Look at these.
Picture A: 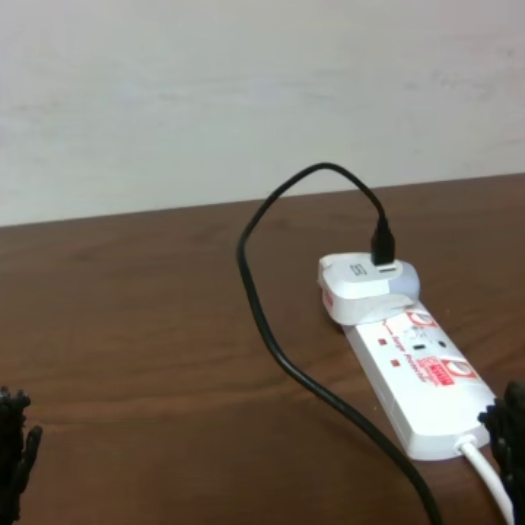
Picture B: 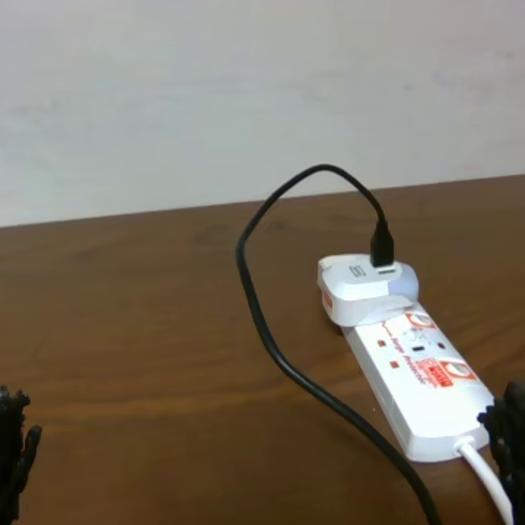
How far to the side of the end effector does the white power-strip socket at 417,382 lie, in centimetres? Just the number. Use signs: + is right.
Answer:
+10.9
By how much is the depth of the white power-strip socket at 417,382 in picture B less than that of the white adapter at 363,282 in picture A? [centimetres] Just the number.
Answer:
4.8
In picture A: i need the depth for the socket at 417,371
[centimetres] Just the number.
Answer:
31.1
